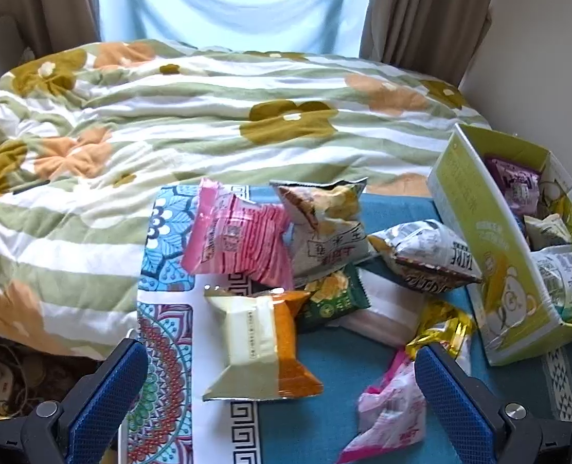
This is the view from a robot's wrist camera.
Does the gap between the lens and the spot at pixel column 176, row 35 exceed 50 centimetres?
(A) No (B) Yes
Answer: B
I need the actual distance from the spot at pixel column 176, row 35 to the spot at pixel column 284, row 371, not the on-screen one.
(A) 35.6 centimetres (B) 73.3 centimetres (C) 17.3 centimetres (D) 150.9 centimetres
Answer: D
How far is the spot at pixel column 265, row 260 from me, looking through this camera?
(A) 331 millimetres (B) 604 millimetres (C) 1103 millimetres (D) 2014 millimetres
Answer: A
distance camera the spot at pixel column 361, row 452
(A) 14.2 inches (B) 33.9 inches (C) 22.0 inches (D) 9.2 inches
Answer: D
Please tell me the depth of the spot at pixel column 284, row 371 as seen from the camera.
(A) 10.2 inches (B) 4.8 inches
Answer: A
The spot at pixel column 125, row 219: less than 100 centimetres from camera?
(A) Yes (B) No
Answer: A
